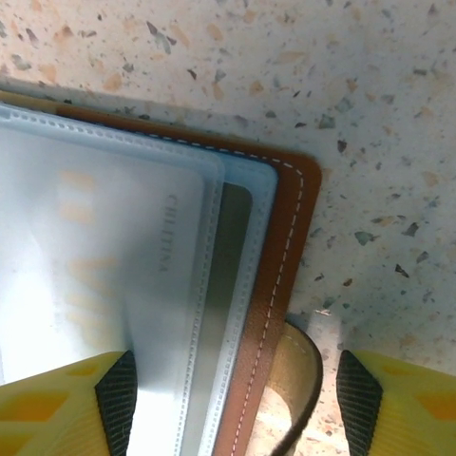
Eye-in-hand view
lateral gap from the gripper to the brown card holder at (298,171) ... right by 1.3 centimetres
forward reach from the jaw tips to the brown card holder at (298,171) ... 0.8 centimetres
